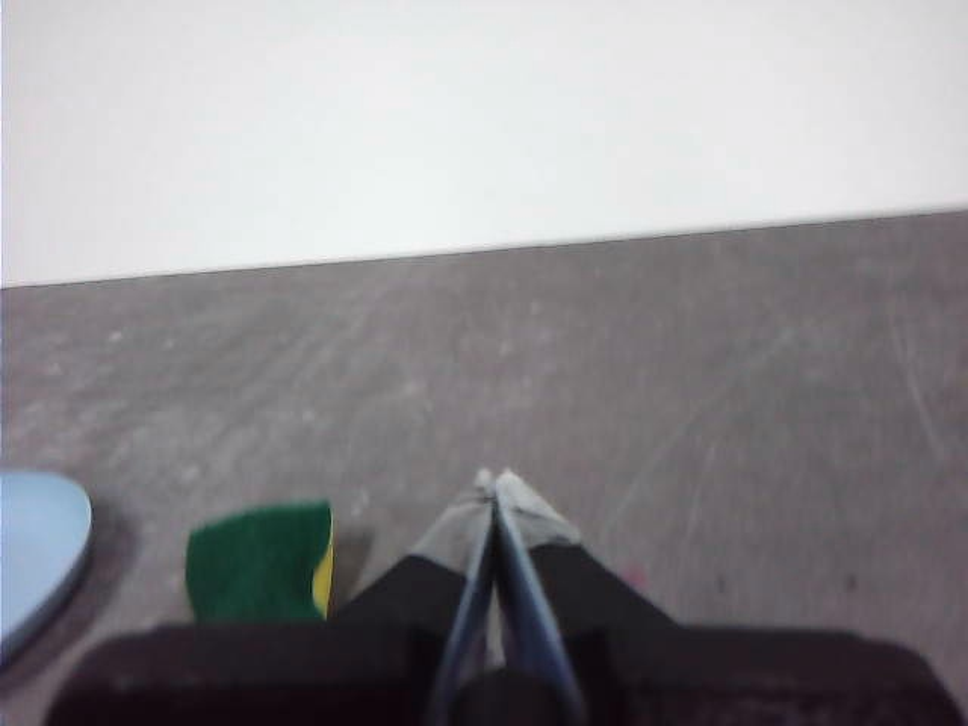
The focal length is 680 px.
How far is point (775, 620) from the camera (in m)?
0.28
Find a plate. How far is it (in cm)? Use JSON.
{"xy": [34, 563], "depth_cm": 37.0}
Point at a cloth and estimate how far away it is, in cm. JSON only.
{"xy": [260, 563], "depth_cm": 29.8}
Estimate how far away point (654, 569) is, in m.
0.31
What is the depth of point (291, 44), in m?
0.73
